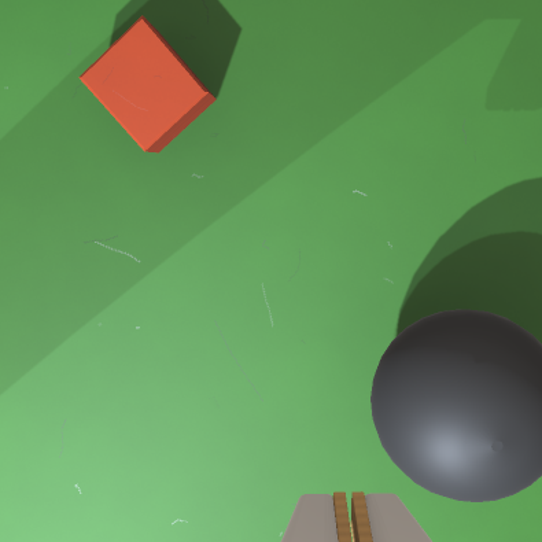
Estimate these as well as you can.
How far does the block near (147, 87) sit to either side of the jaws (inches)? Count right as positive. -2.3
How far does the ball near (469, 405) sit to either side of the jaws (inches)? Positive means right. 1.7
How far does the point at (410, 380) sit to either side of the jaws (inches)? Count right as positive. 1.1
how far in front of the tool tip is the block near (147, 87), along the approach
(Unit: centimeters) 12.3
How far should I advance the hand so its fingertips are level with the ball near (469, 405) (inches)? 2.8
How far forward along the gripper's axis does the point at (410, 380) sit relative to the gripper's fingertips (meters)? 0.082
